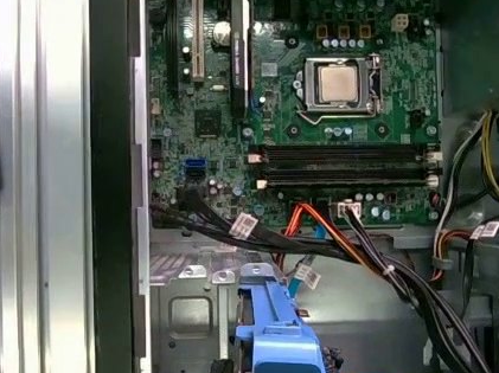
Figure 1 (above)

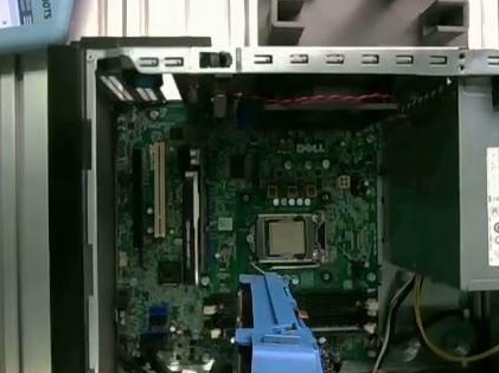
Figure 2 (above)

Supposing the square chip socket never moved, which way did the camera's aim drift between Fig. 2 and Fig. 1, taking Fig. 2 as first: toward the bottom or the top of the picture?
the bottom
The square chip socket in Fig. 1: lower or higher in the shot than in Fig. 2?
higher
